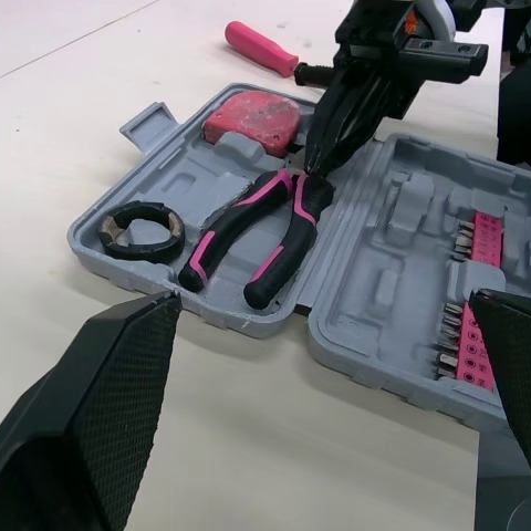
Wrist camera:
Q1. Tap the pink handle at (256, 47) on its right side, camera view. Does the pink handle at (256, 47) end up closer or farther, relative to the black tape roll at (157, 253)?
(A) closer
(B) farther
A1. A

Q2. Measuring each object's horizontal distance from the right edge of the image, which is farther, the black tape roll at (157, 253) or the pink handle at (256, 47)?
(A) the pink handle
(B) the black tape roll
A2. B

